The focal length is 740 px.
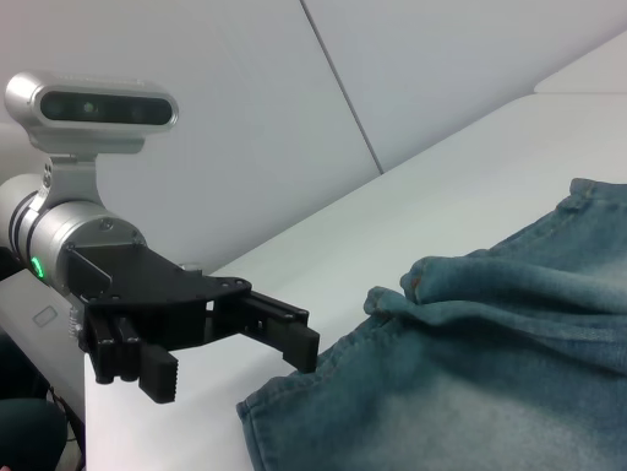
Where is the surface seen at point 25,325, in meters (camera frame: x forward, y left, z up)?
(0.909, 0.355, -0.111)

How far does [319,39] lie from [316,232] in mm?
219

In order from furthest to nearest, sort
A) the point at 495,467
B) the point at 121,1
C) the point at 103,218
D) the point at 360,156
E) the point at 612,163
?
1. the point at 360,156
2. the point at 121,1
3. the point at 612,163
4. the point at 103,218
5. the point at 495,467

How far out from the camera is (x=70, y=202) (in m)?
0.448

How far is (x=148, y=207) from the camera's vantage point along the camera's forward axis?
830mm

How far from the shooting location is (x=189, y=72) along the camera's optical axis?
80.5 centimetres

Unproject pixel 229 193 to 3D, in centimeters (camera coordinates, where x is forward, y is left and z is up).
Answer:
(85.3, 9.7, 4.9)

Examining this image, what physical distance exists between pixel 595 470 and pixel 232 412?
273mm

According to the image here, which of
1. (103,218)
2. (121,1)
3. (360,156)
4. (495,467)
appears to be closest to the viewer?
(495,467)

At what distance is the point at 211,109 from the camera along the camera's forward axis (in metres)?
0.822

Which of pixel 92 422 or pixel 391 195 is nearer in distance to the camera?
pixel 92 422

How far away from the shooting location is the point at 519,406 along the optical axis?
386 millimetres

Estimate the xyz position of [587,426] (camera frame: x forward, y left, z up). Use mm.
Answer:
(350, -126, -88)

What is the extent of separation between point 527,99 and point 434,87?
107 millimetres

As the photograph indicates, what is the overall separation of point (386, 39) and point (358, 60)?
0.040m

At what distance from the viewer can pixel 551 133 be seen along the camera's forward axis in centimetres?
73.9

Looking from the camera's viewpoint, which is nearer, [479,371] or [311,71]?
[479,371]

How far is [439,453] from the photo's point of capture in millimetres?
386

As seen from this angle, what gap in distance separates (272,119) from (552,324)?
515mm

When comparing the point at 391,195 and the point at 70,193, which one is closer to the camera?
the point at 70,193

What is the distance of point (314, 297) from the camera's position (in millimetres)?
646

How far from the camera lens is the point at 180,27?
0.790 metres

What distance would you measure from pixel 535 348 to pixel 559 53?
0.612m
